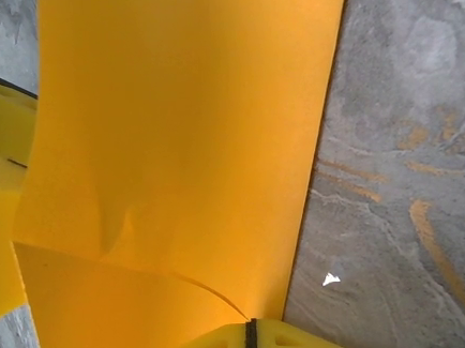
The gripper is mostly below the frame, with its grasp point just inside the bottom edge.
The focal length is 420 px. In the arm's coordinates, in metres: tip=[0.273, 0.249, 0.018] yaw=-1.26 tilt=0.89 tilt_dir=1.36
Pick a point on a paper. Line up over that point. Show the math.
Paper: pixel (182, 89)
Going straight down, the gripper lands at: (269, 336)
Error right in the picture ≈ -0.018 m
Error up in the picture ≈ 0.058 m
Picture right, in the arm's axes = (cos(yaw), sin(yaw)) = (cos(-1.26), sin(-1.26)) = (0.306, -0.952)
Picture up, in the arm's axes = (-sin(yaw), cos(yaw)) = (0.952, 0.306)
Move = error right × picture right + error up × picture up = -0.018 × (0.306, -0.952) + 0.058 × (0.952, 0.306) = (0.050, 0.035) m
New position = tip + move = (0.273, 0.249) + (0.050, 0.035) = (0.323, 0.284) m
Distance to move = √(0.050² + 0.035²) = 0.061 m
Lined up before the move (within 0.02 m)? 0.061 ≥ 0.02, so no
